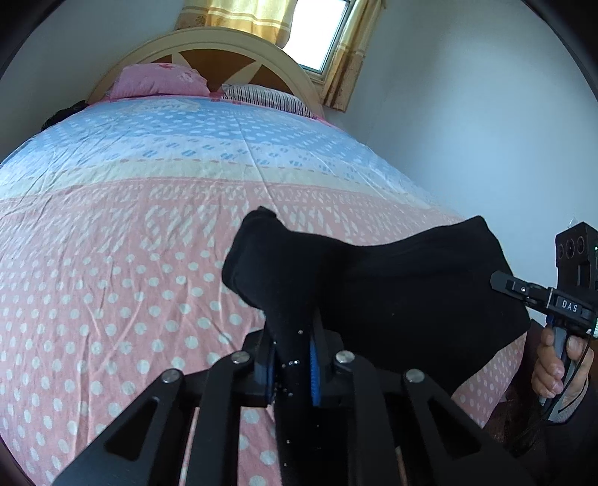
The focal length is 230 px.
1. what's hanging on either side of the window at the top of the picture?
yellow curtains
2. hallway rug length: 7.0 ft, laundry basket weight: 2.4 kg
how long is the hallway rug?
7.0 ft
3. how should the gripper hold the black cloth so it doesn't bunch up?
pinch it by an edge and lift gently
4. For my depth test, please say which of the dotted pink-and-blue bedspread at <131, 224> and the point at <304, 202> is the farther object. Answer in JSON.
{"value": "point at <304, 202>"}
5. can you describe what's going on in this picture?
a gripper is holding a piece of black fabric over a bed with a polka dot cover, while a hand on the right holds another gripper device.
